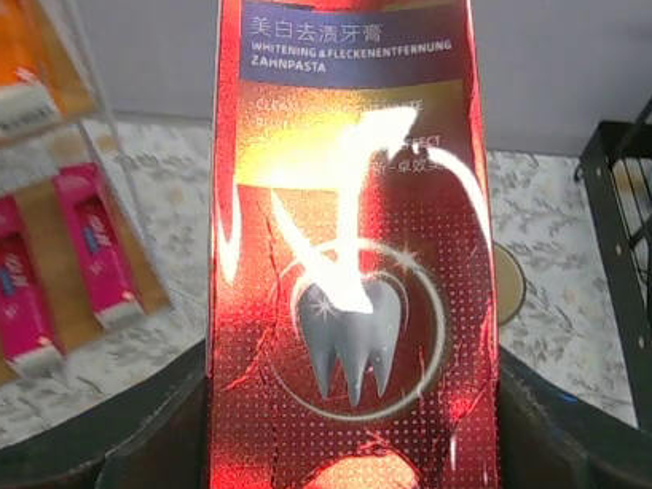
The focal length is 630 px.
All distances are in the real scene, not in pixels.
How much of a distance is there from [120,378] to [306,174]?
46.7cm

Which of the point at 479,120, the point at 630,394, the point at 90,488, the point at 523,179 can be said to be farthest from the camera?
the point at 523,179

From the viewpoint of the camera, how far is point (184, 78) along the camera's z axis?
0.680 metres

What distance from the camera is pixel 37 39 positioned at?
1.193ft

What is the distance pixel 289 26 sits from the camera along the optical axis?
0.440 ft

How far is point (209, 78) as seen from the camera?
677mm

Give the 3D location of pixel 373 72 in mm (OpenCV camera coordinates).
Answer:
(10, -35, 130)

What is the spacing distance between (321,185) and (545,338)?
50.7 centimetres

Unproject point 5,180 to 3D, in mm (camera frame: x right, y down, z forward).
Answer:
(-322, -64, 646)

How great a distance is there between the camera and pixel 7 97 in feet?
1.065

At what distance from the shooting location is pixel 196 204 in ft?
2.112

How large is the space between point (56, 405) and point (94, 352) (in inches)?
2.08

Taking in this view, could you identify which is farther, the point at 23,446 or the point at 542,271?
the point at 542,271

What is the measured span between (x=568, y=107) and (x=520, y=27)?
11.9 centimetres

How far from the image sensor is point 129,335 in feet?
1.840

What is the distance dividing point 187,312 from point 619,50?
48.5cm

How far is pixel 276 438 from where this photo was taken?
10.6cm

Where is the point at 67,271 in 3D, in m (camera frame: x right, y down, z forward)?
(-0.233, 0.025, 0.576)

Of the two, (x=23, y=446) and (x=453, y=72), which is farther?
(x=453, y=72)

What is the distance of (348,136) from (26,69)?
0.264 m

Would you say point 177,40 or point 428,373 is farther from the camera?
point 177,40

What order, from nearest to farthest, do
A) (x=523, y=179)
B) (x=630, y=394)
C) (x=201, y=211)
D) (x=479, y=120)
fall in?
1. (x=479, y=120)
2. (x=630, y=394)
3. (x=201, y=211)
4. (x=523, y=179)

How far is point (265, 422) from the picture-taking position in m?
0.107
